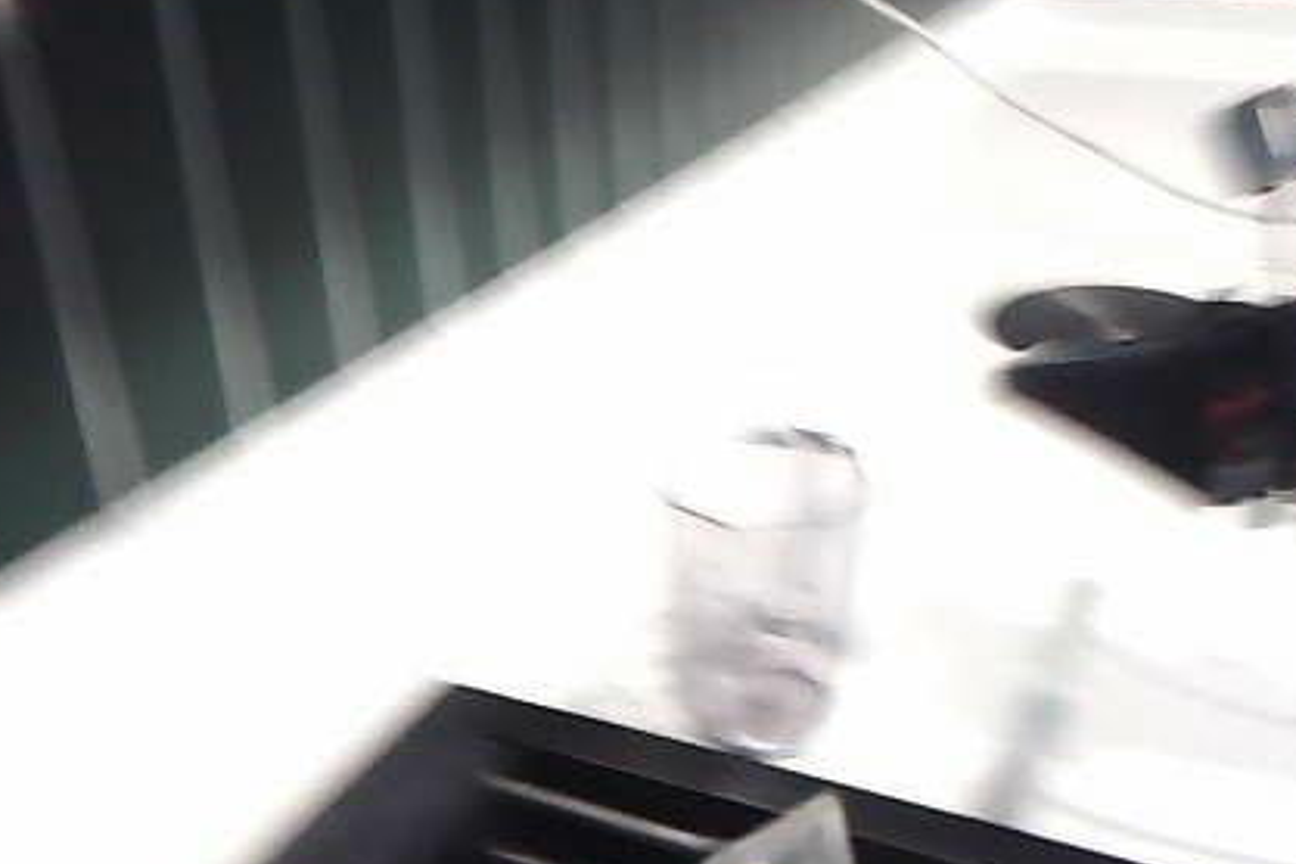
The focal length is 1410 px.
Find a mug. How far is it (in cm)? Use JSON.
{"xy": [759, 582], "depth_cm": 48.8}
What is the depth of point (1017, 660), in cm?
57.5
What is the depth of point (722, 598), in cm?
49.5
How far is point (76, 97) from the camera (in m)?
0.506
